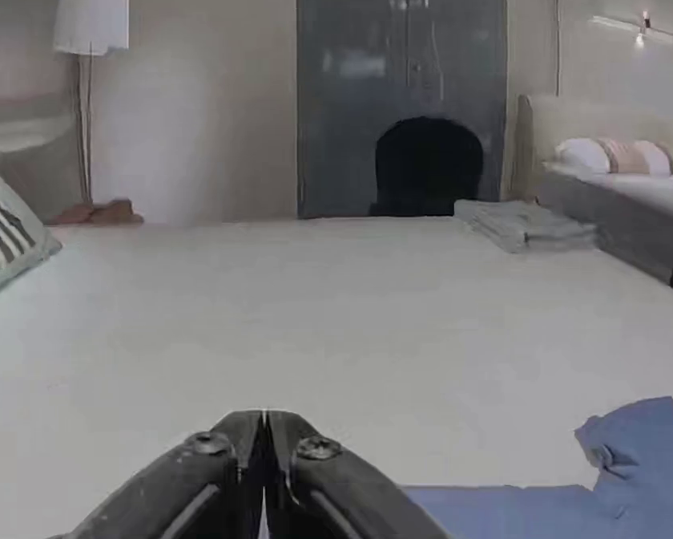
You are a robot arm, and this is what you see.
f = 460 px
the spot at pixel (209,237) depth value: 4 ft
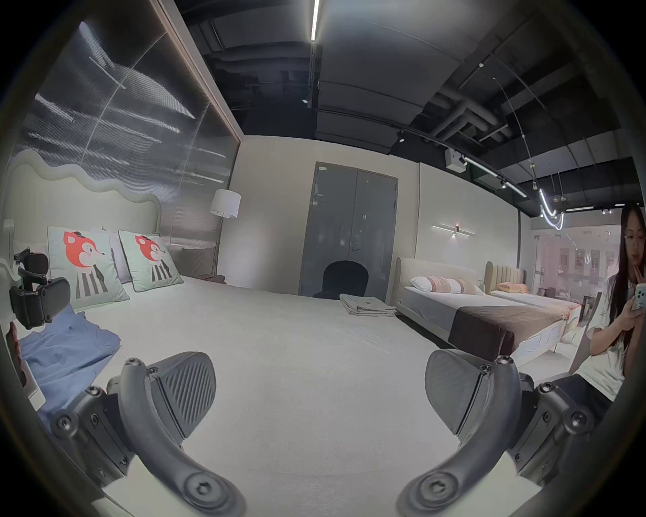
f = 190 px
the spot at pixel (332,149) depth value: 10 ft
